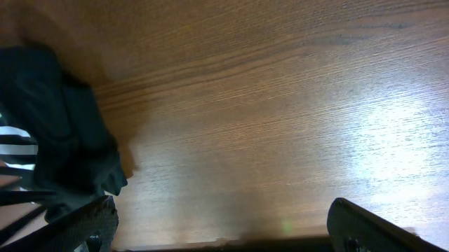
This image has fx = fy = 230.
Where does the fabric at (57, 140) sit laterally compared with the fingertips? Left 0.231 meters.
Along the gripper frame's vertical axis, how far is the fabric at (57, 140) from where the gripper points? Down 0.078 meters.
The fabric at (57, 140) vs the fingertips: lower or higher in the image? Higher.
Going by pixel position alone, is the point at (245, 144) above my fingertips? Yes.
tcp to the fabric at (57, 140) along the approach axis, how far 0.203 meters.
